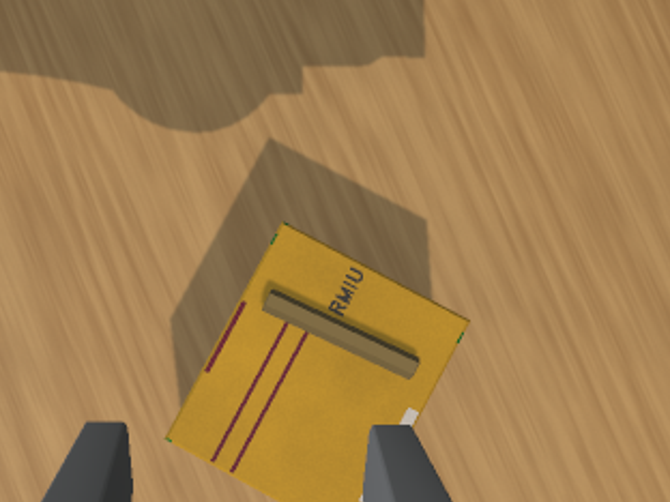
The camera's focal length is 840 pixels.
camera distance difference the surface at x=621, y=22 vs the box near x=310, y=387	2.8 in
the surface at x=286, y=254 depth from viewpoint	8.8 in
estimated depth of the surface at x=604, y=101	11.3 in
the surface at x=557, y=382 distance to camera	10.7 in
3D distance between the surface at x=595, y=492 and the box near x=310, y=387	4.3 in
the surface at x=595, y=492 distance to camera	10.6 in
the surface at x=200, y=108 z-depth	10.8 in
